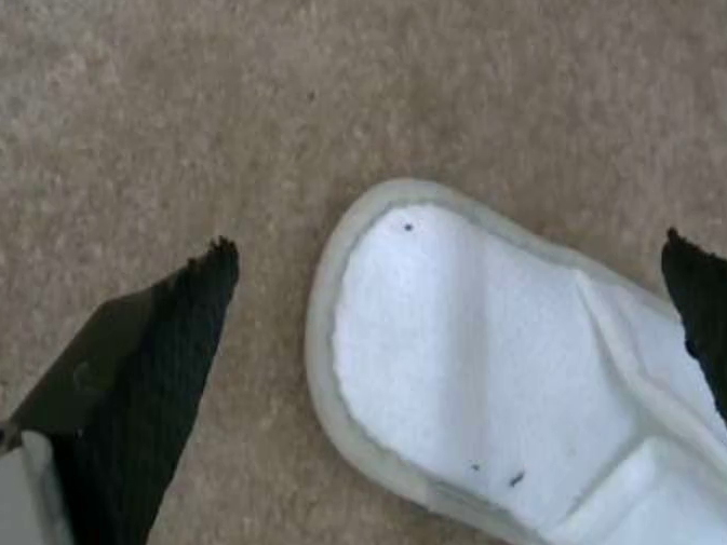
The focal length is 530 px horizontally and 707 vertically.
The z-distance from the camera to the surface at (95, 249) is 17.2 cm.
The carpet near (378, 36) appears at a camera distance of 21.3 cm.
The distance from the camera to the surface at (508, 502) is 19.0 cm.
